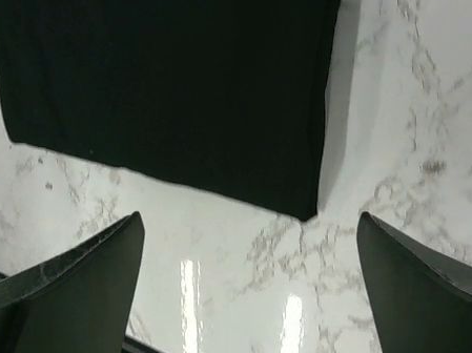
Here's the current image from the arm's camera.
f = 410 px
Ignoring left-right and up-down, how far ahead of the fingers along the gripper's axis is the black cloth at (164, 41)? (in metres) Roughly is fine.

0.16 m

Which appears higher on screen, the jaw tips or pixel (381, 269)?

the jaw tips

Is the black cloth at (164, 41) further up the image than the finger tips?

yes

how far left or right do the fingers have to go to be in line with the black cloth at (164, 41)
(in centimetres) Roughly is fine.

6 cm to the left

